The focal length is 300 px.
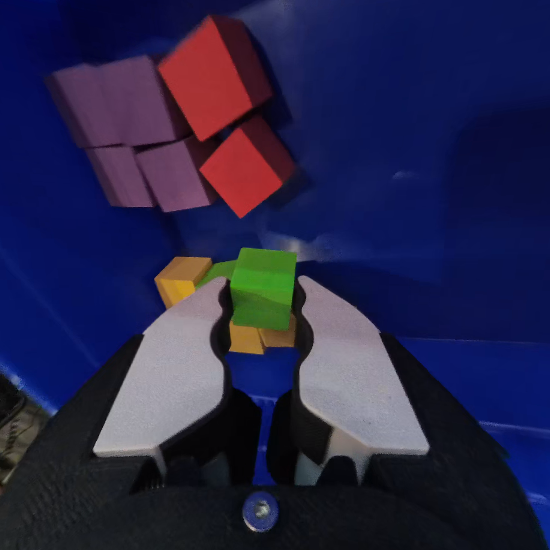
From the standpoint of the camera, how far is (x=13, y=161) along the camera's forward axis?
113 millimetres

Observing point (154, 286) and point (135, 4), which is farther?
point (154, 286)

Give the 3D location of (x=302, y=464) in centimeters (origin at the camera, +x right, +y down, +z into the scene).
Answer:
(1.0, 7.2, 10.7)

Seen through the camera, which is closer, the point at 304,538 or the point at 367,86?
the point at 304,538

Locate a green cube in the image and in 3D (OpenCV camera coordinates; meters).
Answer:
[264,288], at (-0.004, 0.007, 0.118)

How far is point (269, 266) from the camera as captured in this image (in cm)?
12.8

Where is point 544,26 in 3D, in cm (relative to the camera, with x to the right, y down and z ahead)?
(8.0, -7.2, 10.1)

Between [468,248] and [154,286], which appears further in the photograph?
[154,286]

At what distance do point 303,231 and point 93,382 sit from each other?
0.116 metres

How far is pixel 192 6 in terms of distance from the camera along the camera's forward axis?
12.0 cm

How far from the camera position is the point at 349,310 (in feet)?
0.341

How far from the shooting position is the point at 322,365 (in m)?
0.081

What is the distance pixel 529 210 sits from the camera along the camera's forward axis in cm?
12.8

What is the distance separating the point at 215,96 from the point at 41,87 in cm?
7.4

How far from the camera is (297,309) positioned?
0.408 feet

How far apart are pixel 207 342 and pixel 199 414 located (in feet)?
0.084

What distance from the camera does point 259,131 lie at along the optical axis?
124 millimetres
